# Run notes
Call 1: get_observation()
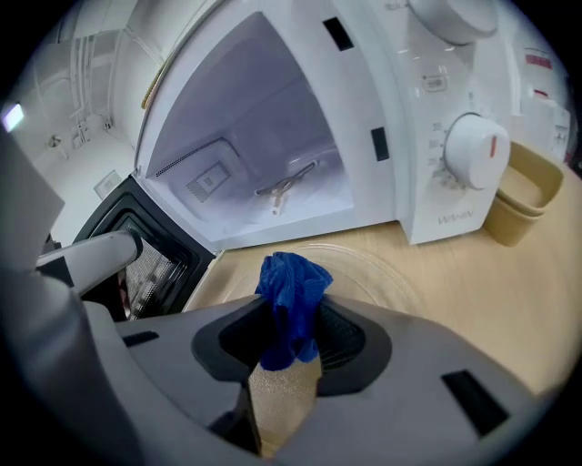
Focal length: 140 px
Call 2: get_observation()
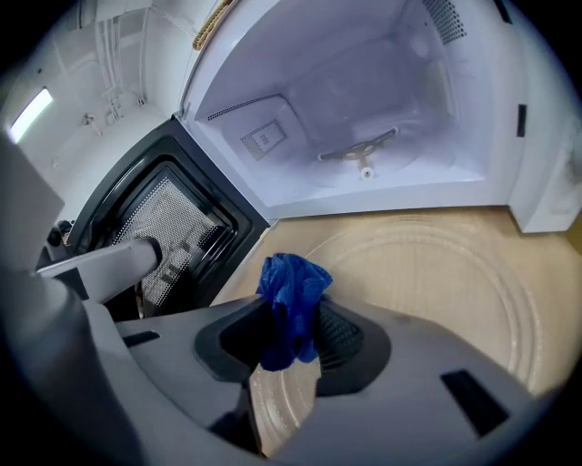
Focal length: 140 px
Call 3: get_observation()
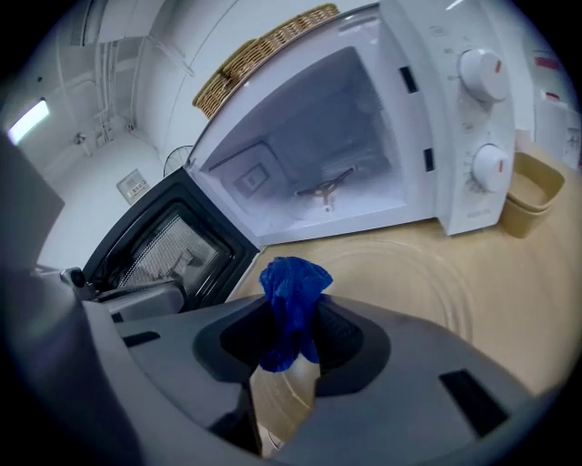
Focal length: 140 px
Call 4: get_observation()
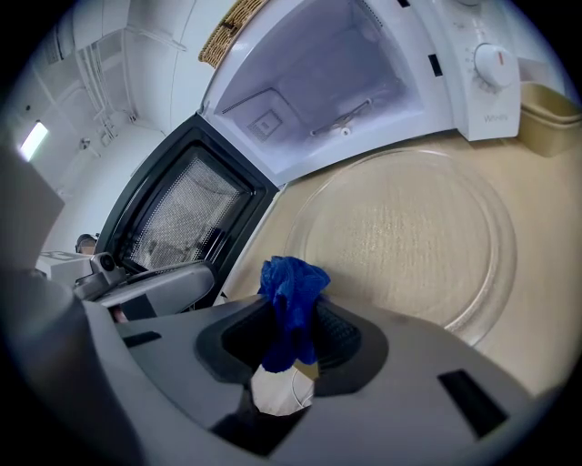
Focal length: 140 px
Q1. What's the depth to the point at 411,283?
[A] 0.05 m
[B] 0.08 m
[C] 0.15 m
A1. B

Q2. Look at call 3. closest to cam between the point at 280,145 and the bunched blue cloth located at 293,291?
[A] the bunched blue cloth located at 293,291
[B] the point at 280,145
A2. A

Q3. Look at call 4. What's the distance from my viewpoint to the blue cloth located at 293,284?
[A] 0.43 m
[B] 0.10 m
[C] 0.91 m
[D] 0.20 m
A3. B

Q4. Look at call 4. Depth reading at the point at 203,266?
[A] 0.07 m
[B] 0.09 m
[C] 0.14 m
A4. B

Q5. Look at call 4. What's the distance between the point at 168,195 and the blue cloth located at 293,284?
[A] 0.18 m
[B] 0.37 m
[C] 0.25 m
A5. C

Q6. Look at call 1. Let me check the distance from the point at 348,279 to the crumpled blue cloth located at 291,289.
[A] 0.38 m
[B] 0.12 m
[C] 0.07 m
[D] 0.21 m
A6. C

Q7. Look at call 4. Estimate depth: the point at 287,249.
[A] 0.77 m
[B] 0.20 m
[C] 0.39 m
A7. B

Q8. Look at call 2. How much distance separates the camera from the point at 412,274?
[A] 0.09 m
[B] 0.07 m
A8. A

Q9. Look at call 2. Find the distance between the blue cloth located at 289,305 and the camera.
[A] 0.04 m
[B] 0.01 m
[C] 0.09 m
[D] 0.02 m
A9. C

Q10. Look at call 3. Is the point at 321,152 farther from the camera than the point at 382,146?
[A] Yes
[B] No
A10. A

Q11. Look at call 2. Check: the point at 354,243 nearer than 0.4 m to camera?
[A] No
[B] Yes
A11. B

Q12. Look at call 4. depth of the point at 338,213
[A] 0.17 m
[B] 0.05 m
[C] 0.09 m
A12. A

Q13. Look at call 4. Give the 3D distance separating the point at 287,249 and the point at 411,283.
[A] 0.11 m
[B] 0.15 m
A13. B

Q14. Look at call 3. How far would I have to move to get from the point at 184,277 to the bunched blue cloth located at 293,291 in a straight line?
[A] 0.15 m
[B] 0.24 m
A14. B

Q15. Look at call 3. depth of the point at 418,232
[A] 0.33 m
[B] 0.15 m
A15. B

